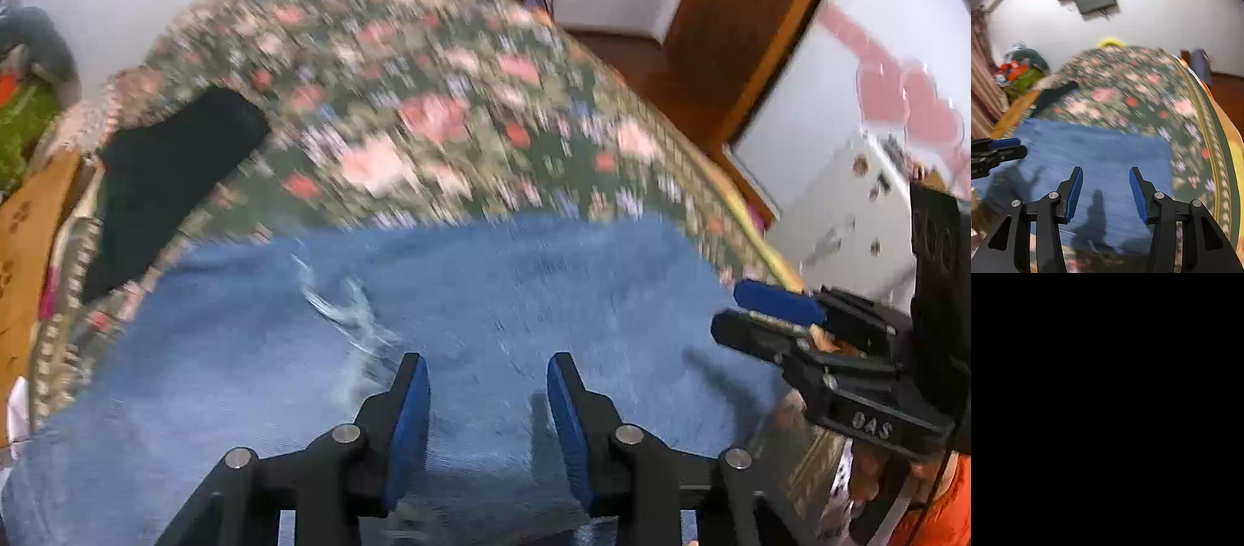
Query: Where along the depth axis is the floral cover located at 1130,101, counting from the camera, in inches? Digits only.
Result: 12.4
Query: Is the surface at 1027,188 more than 4 inches from where the picture was taken? Yes or no?
Result: Yes
Query: Please compare the surface at 1028,156 and the surface at 1060,47 and say which is nearer to the camera.
Result: surface at 1028,156
Query: Does the surface at 1044,74 or the surface at 1113,43 sit farther from the camera?
Result: surface at 1044,74
Query: Checking: how far is the surface at 1032,197 from my camera right now, in inches? Digits only.
Result: 6.3
Query: Let me know the depth of the surface at 1045,65. Measure in inches. Digits only.
Result: 56.1
